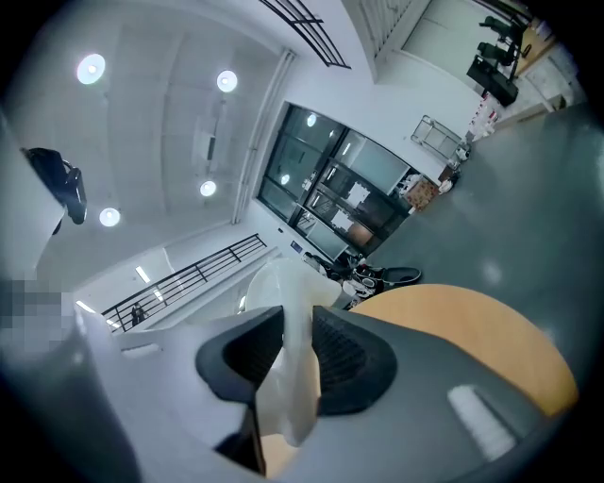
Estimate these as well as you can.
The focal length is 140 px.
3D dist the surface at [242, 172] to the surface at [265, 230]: 7.1 ft
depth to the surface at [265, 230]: 16.8 ft
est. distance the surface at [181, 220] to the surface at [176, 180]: 4.6 ft
